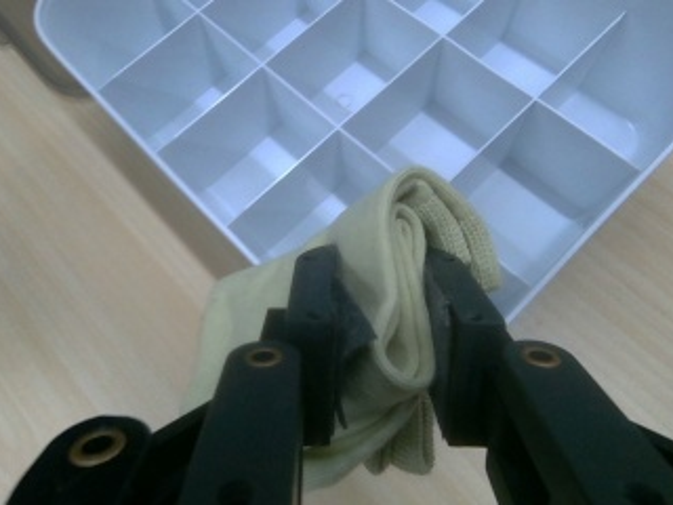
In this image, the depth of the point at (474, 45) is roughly 0.288 m.
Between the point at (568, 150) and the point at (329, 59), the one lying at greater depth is the point at (329, 59).
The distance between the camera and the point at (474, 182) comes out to 0.264 m.
